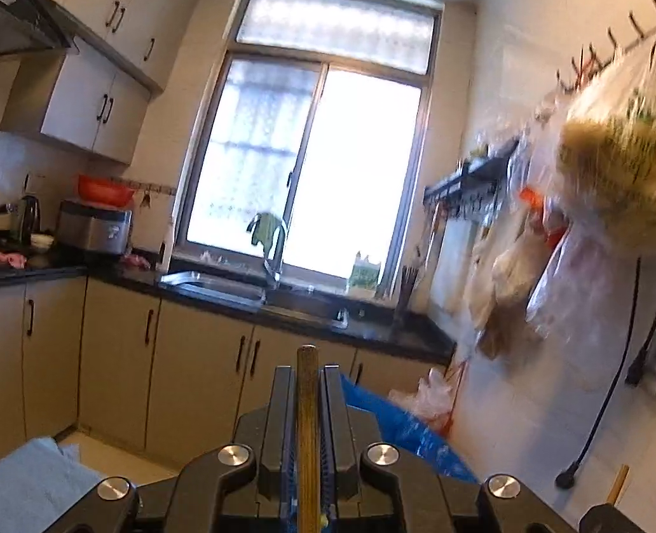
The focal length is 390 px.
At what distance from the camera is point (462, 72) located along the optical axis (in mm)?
1810

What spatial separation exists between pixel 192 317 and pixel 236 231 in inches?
30.21

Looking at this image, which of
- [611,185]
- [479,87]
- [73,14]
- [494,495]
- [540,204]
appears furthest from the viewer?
[479,87]

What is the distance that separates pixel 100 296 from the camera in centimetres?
134.4

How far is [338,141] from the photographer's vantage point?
6.382 feet

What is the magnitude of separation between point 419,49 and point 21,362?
2.396 metres

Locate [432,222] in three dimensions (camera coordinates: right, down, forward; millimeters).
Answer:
(463, -194, 1683)

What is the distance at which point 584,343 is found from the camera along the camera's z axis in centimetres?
50.1

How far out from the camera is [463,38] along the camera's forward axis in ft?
5.891

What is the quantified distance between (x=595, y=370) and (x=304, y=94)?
1923 mm

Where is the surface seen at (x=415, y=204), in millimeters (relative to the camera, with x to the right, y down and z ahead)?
(423, -297, 1842)

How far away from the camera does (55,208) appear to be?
1.624m

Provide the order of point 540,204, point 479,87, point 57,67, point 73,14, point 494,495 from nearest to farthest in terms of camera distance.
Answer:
1. point 494,495
2. point 540,204
3. point 73,14
4. point 57,67
5. point 479,87

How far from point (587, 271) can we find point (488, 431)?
1.746ft

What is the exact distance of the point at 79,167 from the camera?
1746 millimetres

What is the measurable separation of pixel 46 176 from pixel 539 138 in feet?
6.553

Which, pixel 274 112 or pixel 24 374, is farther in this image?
pixel 274 112

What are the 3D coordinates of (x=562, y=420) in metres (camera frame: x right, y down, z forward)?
(0.431, 0.276, 0.580)

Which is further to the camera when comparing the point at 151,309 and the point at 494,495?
the point at 151,309

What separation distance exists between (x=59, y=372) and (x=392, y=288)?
1.543 m

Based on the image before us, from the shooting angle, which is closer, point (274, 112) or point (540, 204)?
point (540, 204)

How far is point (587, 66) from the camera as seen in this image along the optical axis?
2.093ft

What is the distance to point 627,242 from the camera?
0.396 m
